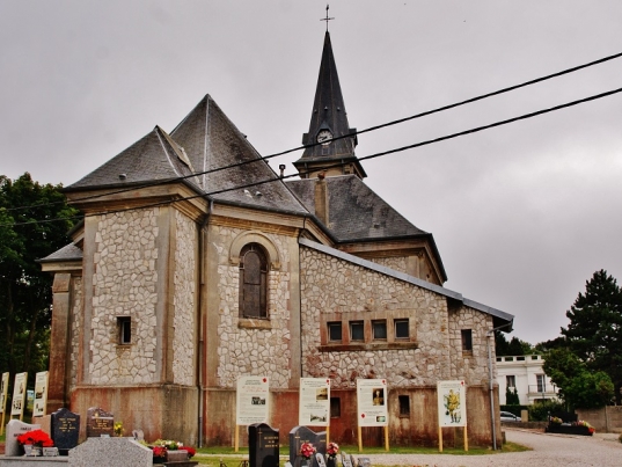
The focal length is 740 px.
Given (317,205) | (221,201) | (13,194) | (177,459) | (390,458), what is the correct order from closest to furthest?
(177,459) < (390,458) < (221,201) < (317,205) < (13,194)

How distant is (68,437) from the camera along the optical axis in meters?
16.7

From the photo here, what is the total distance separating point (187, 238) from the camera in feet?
74.5

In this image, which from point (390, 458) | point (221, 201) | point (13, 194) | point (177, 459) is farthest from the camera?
point (13, 194)

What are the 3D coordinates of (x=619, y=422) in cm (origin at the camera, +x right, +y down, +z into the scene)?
(1790, 1097, 4312)

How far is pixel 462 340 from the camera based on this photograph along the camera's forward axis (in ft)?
81.2

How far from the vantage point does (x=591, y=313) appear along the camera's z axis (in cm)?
6925

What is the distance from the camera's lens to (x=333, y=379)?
81.5 ft

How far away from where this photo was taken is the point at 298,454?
48.3 ft

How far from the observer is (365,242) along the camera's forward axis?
105ft

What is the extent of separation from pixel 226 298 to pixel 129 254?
3.70m

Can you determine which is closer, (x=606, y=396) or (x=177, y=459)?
(x=177, y=459)

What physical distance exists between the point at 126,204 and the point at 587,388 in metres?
37.2

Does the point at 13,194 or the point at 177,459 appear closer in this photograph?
the point at 177,459

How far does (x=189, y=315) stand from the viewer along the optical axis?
22.4m

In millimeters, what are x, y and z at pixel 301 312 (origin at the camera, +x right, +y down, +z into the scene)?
(-322, 2728, 25576)

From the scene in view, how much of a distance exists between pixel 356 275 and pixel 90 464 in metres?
14.5

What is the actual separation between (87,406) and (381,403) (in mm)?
8633

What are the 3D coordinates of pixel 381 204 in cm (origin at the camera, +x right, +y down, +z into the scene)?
(323, -132, 3379)

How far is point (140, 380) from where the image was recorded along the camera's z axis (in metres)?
20.4

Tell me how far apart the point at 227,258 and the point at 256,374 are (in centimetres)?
386

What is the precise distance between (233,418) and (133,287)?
5.21m

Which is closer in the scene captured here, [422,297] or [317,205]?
[422,297]
